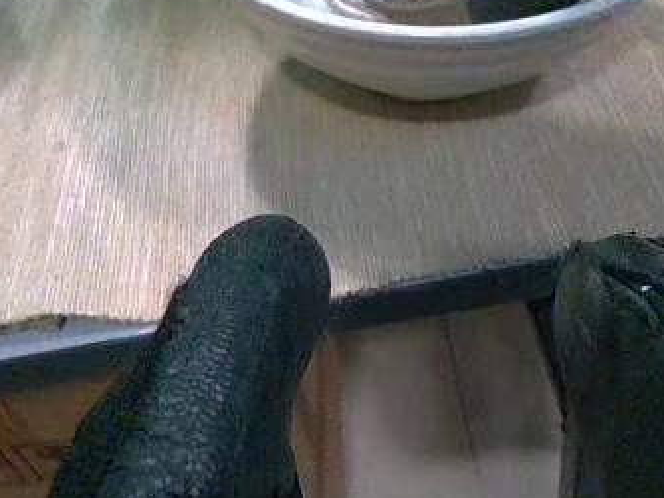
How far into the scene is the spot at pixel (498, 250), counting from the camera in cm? 22.0
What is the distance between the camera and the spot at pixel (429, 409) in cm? 86.4
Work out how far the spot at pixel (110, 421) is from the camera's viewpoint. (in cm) 6.6
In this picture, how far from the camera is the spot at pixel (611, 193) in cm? 22.8
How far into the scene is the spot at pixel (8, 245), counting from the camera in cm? 24.4
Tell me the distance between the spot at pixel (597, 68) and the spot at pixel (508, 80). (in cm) 4.4
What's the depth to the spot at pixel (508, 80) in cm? 23.6
